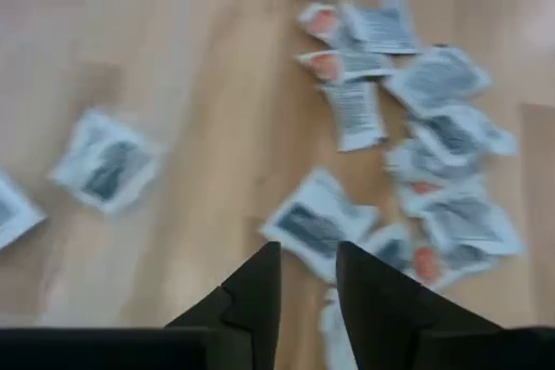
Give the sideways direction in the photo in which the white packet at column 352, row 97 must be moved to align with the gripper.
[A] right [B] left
B

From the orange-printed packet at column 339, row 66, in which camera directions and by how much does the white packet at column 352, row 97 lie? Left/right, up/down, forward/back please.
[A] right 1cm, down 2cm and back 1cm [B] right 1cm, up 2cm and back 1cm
A

